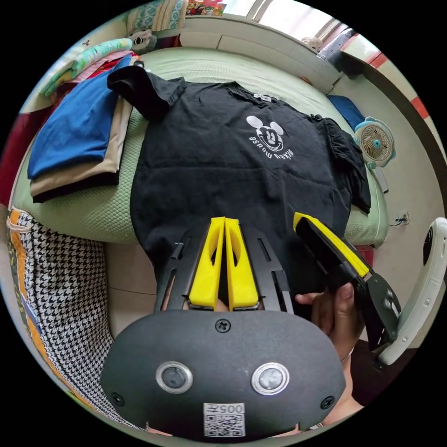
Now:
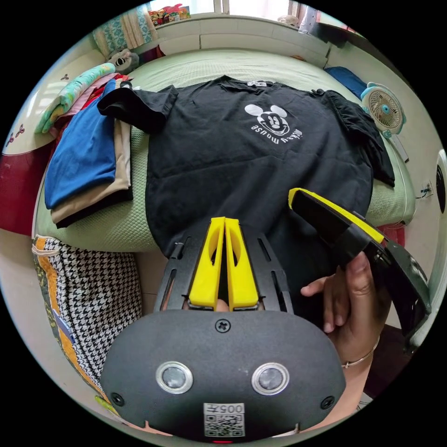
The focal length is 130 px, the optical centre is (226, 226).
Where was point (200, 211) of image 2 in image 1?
[189, 209]
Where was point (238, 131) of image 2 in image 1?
[236, 138]
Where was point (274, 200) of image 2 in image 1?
[260, 210]
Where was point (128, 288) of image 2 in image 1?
[94, 281]
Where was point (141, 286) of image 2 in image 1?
[107, 279]
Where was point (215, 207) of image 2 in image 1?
[205, 208]
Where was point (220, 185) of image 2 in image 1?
[212, 187]
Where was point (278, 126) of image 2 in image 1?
[273, 142]
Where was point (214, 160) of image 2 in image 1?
[210, 161]
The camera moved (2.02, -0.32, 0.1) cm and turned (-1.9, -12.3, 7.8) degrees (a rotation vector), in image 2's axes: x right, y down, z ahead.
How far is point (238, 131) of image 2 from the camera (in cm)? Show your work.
In image 1: (236, 138)
Lens distortion: too large to triangulate
Depth ≈ 20.7 cm
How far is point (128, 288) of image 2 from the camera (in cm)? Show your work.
In image 1: (94, 281)
Lens distortion: too large to triangulate
Depth ≈ 44.9 cm
